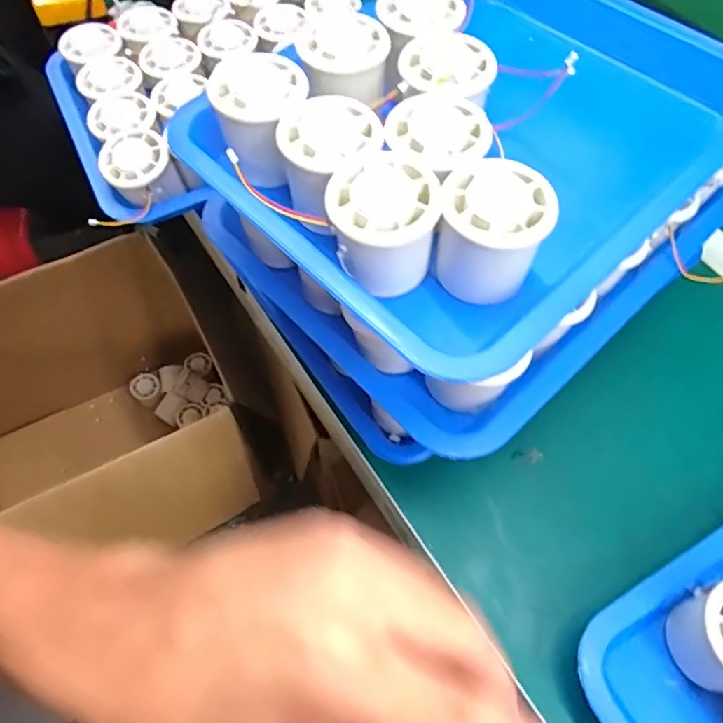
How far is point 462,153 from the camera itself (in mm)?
293

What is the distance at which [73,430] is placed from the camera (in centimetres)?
114.7

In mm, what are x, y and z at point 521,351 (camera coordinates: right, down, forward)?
(76, -5, 263)

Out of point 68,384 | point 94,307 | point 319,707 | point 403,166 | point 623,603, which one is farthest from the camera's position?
point 68,384

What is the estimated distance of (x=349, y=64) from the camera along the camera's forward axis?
1.110 feet

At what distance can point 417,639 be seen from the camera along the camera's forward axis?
0.163m

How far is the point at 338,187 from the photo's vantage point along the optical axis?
0.279 m

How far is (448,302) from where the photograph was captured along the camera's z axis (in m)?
0.318

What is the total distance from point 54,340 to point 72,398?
259 mm

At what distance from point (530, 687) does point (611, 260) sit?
0.252 m

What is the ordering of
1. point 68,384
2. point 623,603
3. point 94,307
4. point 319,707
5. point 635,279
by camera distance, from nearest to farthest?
1. point 319,707
2. point 623,603
3. point 635,279
4. point 94,307
5. point 68,384

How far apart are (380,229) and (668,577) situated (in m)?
0.269

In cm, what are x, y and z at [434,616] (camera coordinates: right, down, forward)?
(2.2, 7.9, 17.1)

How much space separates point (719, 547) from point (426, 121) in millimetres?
309

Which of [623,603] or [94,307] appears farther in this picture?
[94,307]

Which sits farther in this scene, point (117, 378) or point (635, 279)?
point (117, 378)

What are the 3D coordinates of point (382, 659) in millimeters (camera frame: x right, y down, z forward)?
(6, 82, 152)

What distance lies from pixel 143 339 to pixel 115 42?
64.7cm

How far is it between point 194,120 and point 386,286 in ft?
0.535

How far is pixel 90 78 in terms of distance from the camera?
51.1cm

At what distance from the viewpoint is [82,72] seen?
0.515 meters

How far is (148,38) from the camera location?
0.538 meters

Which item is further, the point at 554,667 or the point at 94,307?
the point at 94,307
